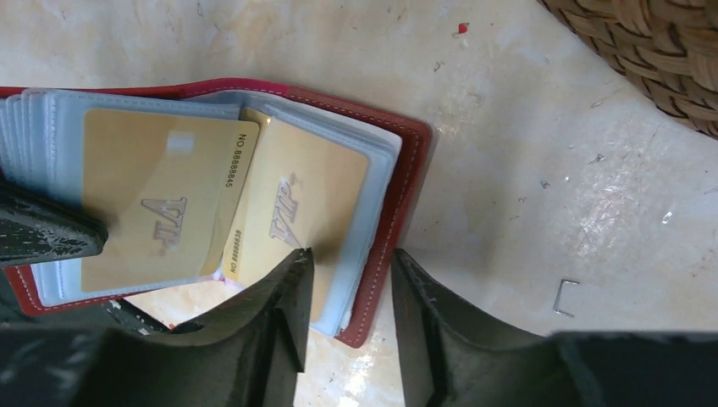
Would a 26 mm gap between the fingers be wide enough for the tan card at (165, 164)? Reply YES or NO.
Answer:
NO.
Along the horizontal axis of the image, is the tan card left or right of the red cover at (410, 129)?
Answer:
Left.
